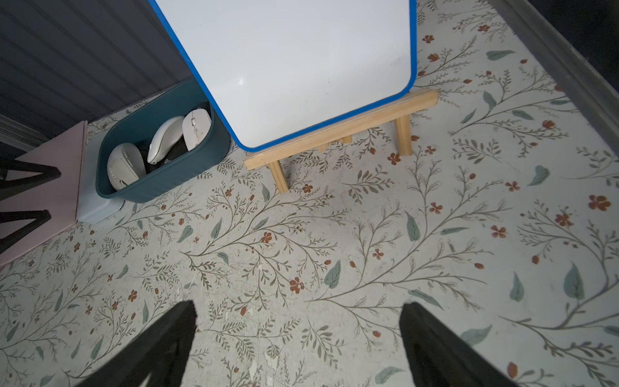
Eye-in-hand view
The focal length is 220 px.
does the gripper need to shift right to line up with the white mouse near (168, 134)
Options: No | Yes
No
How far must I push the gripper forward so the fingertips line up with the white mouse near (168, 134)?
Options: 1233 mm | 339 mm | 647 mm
339 mm
